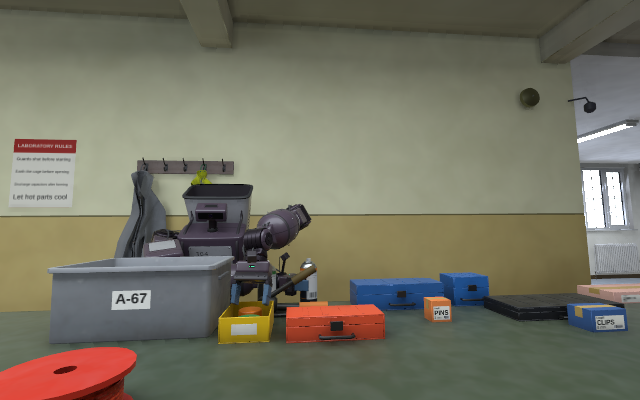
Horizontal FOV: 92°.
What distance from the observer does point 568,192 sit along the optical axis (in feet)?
8.578

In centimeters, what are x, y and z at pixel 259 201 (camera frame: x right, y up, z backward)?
(-46.4, -1.2, -235.6)

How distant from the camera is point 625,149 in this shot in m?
6.127

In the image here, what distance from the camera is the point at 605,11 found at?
2.153m

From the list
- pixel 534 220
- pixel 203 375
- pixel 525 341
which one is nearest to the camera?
pixel 203 375

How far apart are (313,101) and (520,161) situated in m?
1.816

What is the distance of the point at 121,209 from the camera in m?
2.253

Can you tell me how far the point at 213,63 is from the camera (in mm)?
2429

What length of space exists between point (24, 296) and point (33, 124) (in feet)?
4.039

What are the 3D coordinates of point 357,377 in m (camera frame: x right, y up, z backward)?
(0.068, -0.320, -0.554)

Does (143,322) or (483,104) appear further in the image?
(483,104)

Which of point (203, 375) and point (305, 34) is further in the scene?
point (305, 34)

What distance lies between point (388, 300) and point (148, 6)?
2.669 m

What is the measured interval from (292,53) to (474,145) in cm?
168.9

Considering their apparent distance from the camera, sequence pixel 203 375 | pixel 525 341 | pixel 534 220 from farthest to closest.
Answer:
pixel 534 220 > pixel 525 341 > pixel 203 375

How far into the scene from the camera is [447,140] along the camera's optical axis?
2556 mm

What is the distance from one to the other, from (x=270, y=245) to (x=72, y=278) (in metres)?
0.489

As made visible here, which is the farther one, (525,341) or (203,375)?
(525,341)

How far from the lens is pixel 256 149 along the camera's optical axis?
2.394 metres

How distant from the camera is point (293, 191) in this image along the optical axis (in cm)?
238.9

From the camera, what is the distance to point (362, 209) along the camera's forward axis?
2427 millimetres

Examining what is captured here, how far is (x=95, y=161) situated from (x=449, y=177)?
8.978ft

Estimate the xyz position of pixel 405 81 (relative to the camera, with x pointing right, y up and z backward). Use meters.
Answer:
(0.716, 0.992, -2.572)
